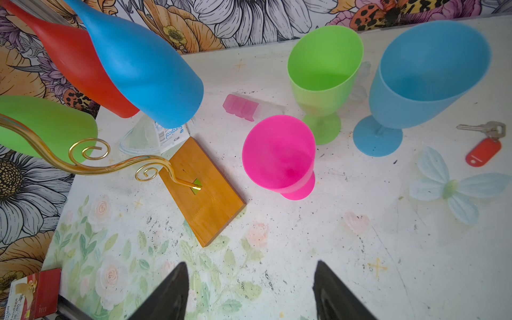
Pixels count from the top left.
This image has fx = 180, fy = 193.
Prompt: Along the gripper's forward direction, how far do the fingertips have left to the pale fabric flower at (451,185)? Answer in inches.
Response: Approx. 6.8 inches.

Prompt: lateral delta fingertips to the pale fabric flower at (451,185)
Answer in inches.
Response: 11.9 inches to the right, more or less.

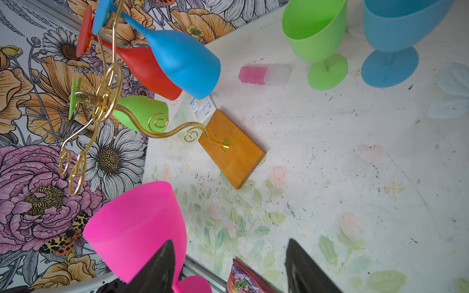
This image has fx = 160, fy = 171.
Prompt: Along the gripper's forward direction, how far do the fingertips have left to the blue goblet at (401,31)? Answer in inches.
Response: Approx. 6.4 inches.

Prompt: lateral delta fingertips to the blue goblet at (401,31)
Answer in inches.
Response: 7.6 inches to the right, more or less.

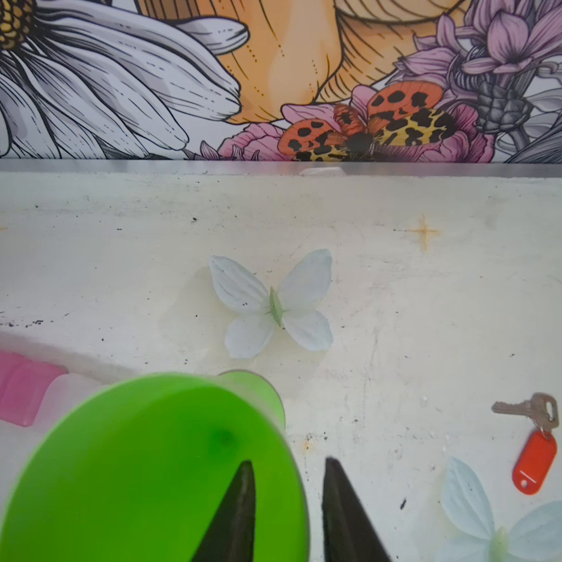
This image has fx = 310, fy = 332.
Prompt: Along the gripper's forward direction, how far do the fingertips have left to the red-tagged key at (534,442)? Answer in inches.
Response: Approx. 4.4 inches.

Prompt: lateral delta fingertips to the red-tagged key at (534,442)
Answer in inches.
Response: 7.6 inches to the right, more or less.

